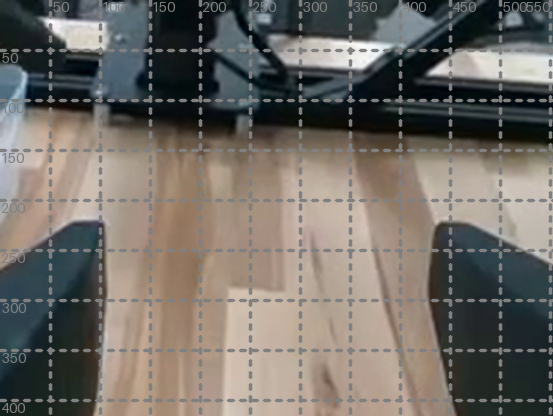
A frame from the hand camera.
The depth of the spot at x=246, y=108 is 0.681m.
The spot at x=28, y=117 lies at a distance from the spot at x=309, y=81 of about 0.228m.
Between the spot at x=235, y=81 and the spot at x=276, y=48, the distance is 0.089m.
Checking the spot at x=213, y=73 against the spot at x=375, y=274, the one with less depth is the spot at x=375, y=274.
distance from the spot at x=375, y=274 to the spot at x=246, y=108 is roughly 0.189m
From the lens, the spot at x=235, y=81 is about 0.705m away.
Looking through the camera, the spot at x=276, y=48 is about 0.778m away.
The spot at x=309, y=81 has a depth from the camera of 0.731m.
